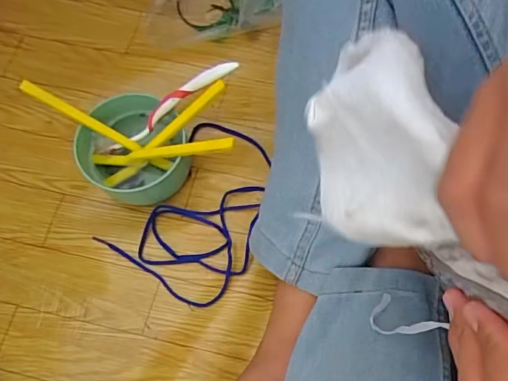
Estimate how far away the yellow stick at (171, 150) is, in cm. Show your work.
Opposite edges: (94, 163), (233, 142)
Real span across the view ≈ 14.2 cm
Span in the image = sqrt((233 - 94)^2 + (163 - 142)^2) = 141 px
Focal length ≈ 440 px
Distance = focal length * real span / span in the image = 440 * 14.2 / 141 = 44.3 cm
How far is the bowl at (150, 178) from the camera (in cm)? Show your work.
Opposite edges: (73, 157), (191, 157)
Real span across the view ≈ 12.6 cm
Span in the image = 191 - 73 = 118 px
Distance = focal length * real span / span in the image = 440 * 12.6 / 118 = 47.0 cm
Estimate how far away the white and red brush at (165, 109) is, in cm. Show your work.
Opposite edges: (104, 152), (236, 61)
Real span across the view ≈ 16.3 cm
Span in the image = sqrt((236 - 104)^2 + (152 - 61)^2) = 160 px
Distance = focal length * real span / span in the image = 440 * 16.3 / 160 = 44.8 cm
